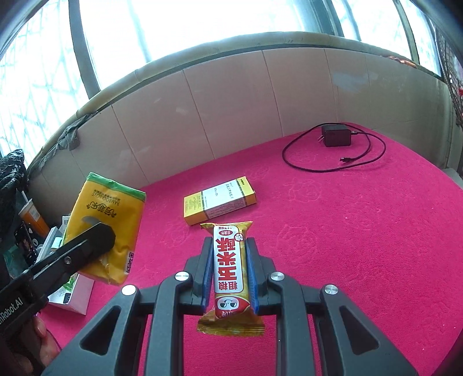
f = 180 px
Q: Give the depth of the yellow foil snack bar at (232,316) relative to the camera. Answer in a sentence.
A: The distance between the lens and the yellow foil snack bar at (232,316) is 7.8 cm.
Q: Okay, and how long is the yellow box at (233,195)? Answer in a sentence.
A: The true length of the yellow box at (233,195), not its pixel size, is 11.7 cm.
